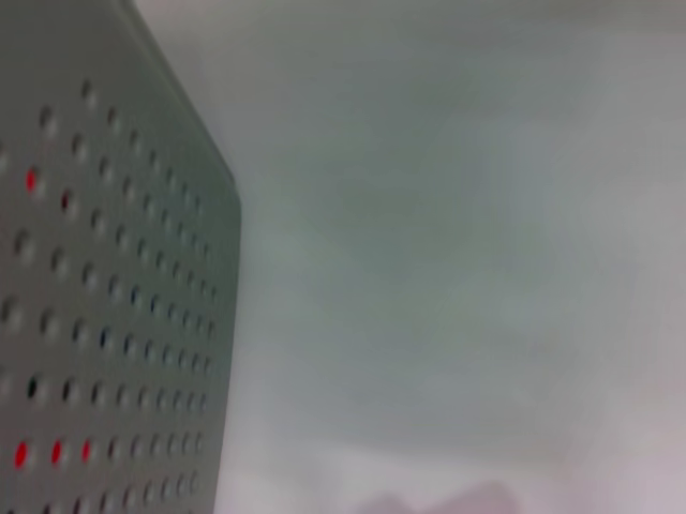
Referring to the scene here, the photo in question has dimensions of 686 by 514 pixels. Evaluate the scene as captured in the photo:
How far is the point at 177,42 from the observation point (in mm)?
252

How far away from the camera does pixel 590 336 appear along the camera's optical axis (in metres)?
0.210

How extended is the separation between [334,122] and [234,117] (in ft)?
0.124

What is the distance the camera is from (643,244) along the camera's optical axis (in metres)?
0.215

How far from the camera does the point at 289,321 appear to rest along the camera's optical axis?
0.221 metres

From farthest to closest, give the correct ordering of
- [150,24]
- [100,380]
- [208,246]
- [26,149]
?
[150,24] > [208,246] > [100,380] > [26,149]

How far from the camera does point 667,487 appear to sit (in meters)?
0.197

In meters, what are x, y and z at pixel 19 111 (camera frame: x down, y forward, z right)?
(-0.022, 0.097, -0.047)

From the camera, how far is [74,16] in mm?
113

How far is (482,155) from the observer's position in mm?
228

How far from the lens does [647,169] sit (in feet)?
0.725

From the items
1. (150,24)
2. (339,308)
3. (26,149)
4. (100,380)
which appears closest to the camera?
(26,149)

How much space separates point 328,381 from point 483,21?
142 millimetres

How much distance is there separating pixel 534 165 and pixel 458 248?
3.9 centimetres

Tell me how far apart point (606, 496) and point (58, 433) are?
15.9 cm

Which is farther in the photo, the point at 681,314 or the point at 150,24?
the point at 150,24

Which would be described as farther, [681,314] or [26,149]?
[681,314]

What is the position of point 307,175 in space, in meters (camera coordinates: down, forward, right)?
(-0.031, 0.233, -0.010)

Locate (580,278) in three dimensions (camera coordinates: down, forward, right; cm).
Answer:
(0.6, 21.4, 8.0)

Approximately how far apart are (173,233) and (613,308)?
0.460 feet

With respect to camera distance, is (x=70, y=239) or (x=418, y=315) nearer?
(x=70, y=239)

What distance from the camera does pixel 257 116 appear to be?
0.242 m
